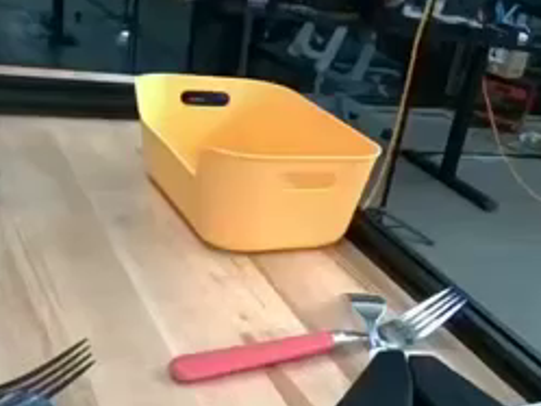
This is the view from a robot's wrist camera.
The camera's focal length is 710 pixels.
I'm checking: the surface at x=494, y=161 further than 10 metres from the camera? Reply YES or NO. NO
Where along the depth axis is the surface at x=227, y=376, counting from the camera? 0.38 metres
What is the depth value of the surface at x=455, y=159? 3.62 metres
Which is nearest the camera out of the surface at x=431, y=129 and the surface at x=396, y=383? The surface at x=396, y=383
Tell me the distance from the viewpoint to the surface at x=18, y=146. 0.64 metres
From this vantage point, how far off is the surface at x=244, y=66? 3.85 metres
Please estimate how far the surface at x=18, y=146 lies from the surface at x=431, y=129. 3.61 metres
